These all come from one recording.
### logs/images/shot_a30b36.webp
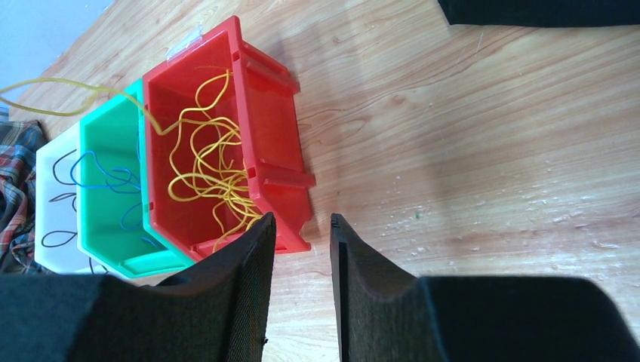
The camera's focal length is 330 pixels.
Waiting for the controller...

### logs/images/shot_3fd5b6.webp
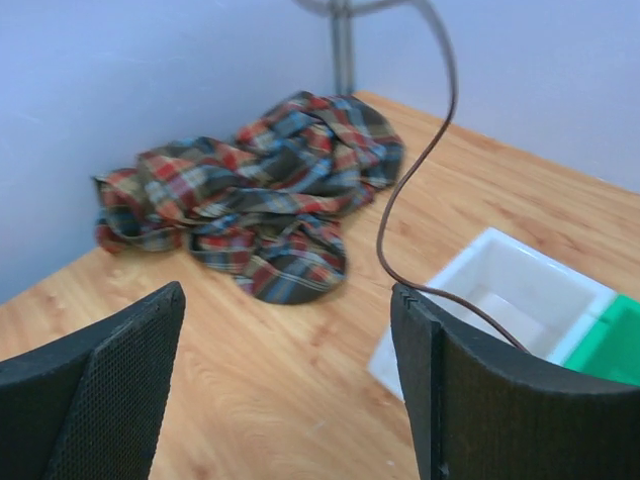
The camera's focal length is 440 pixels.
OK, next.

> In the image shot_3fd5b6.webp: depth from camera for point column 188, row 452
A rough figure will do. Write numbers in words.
three hundred eighty-five millimetres
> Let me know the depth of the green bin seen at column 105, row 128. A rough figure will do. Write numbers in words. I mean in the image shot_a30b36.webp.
three hundred fifty-eight millimetres
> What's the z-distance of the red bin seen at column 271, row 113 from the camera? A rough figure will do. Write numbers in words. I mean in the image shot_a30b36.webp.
two hundred sixty-one millimetres
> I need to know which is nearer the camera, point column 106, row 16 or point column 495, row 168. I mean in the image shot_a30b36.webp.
point column 495, row 168
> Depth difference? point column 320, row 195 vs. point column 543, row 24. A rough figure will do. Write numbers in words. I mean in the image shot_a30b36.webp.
eighty-six millimetres
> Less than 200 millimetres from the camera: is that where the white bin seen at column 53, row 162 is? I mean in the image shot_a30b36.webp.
no
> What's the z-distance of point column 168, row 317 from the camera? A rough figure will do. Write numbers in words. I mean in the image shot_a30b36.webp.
forty-six millimetres
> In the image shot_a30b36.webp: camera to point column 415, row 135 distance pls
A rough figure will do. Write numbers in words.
two hundred thirty-nine millimetres
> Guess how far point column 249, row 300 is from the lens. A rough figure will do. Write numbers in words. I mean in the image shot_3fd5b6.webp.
four hundred ninety-eight millimetres
